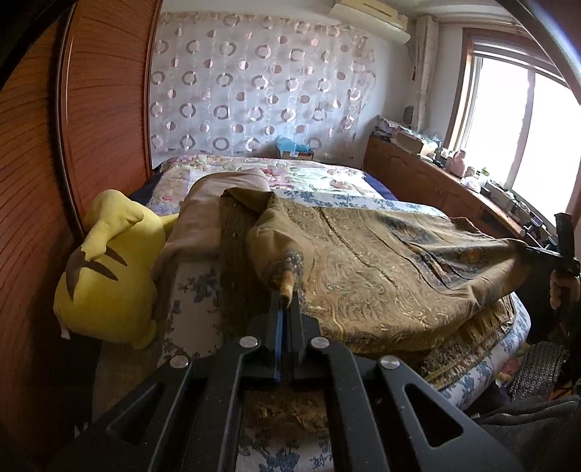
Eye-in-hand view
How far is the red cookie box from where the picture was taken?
No red cookie box in view, so I can't say.
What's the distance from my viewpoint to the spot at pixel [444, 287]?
9.1 in.
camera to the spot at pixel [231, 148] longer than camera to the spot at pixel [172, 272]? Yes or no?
Yes.
